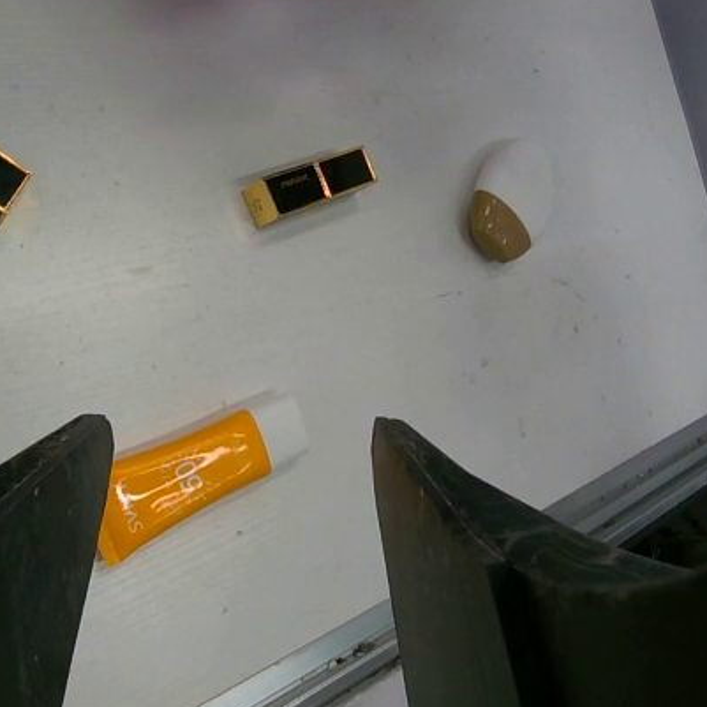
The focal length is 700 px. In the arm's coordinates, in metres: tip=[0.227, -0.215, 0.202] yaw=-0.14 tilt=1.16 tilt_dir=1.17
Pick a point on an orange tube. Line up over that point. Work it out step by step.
Orange tube: at (161, 483)
Where the gripper would land: (34, 464)
Offset right in the picture ≈ 0.054 m
Offset up in the picture ≈ -0.009 m
Picture right, in the arm's axes = (cos(yaw), sin(yaw)) = (cos(-0.14), sin(-0.14)) = (0.990, -0.140)
Picture up, in the arm's axes = (-sin(yaw), cos(yaw)) = (0.140, 0.990)
Move = offset right × picture right + offset up × picture up = 0.054 × (0.990, -0.140) + (-0.009) × (0.140, 0.990) = (0.052, -0.016) m
New position = tip + move = (0.227, -0.215) + (0.052, -0.016) = (0.279, -0.231) m
Length of the move = √(0.052² + (-0.016)²) = 0.054 m
Lined up already (within 0.02 m)? 0.054 ≥ 0.02, so no
